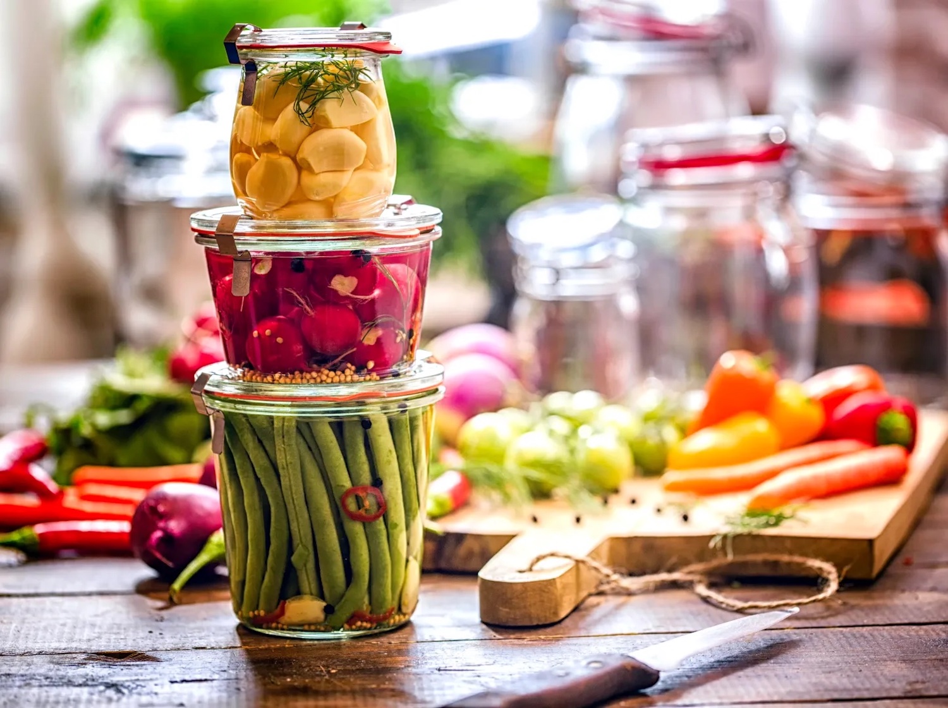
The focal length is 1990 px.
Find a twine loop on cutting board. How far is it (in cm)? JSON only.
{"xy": [703, 580], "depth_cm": 98.2}
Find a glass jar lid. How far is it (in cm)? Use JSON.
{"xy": [316, 395], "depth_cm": 88.2}
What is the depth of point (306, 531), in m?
0.891
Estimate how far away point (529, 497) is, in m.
1.075
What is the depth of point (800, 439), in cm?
116.4
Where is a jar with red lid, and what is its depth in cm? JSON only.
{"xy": [717, 248], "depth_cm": 125.7}
